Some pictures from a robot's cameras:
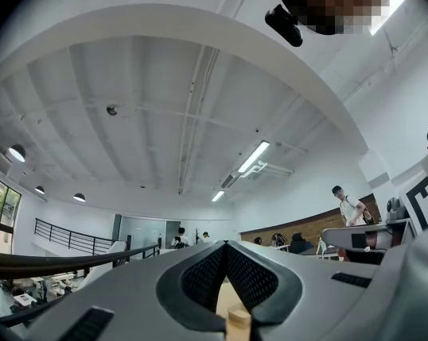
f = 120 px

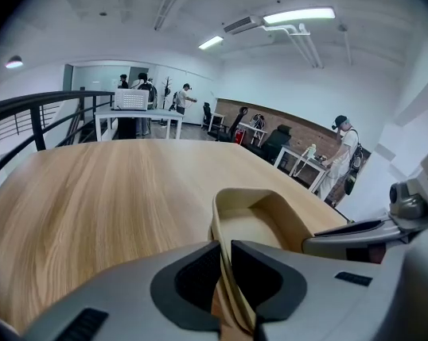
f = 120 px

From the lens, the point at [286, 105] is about 2.42 m away.
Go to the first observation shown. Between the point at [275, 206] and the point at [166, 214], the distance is 4.52 m.
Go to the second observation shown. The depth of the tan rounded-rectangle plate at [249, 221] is 0.15 m.
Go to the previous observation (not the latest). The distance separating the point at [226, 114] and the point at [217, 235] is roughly 5.07 m.
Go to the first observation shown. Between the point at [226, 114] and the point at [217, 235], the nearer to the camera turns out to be the point at [226, 114].
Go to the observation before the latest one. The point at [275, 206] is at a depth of 3.36 m.
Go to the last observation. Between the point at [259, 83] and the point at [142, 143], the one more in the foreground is the point at [142, 143].
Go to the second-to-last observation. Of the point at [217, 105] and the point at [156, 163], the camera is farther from the point at [156, 163].
